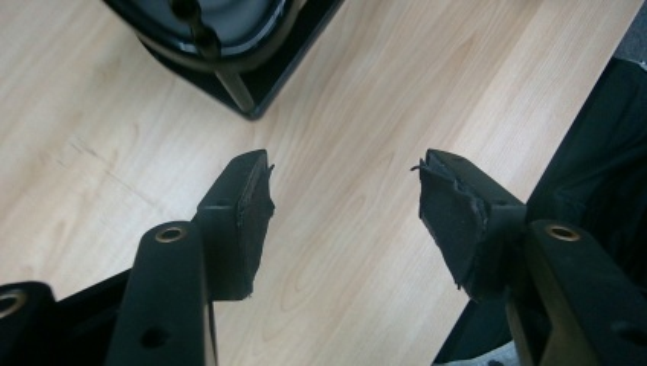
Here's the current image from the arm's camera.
How far away from the viewer does the surface at 466,147 sit? Report lengths in millimeters. -> 311 mm
How far away from the viewer does the surface at 434,133 sit? Report lengths in millimeters. -> 315 mm
How far away from the viewer does the surface at 461,206 sit? Report lengths in millimeters. -> 88 mm
